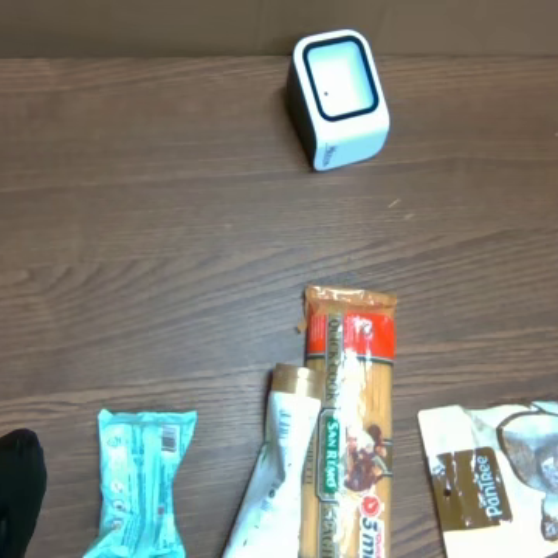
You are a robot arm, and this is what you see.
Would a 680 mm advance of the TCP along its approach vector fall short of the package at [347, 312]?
no

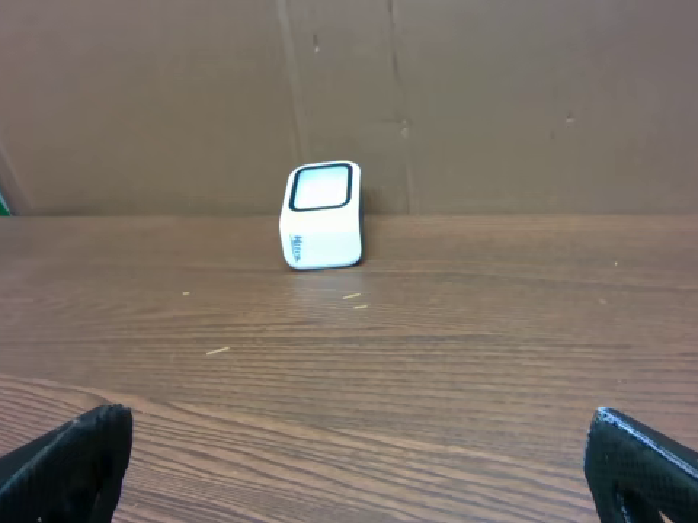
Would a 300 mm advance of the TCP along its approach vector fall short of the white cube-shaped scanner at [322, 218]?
yes

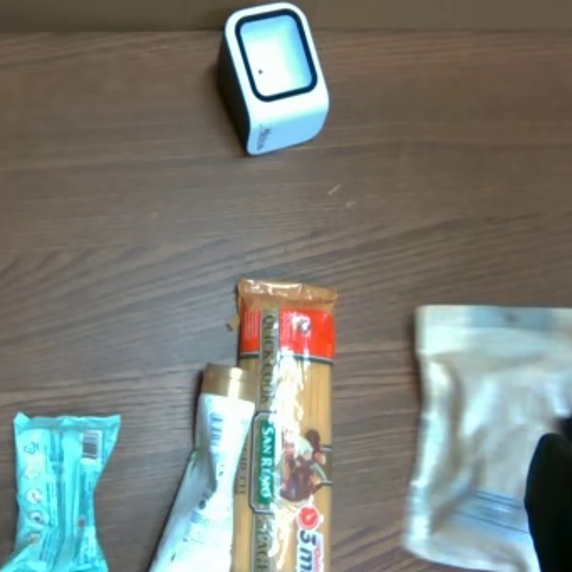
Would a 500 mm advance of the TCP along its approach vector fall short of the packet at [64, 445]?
no

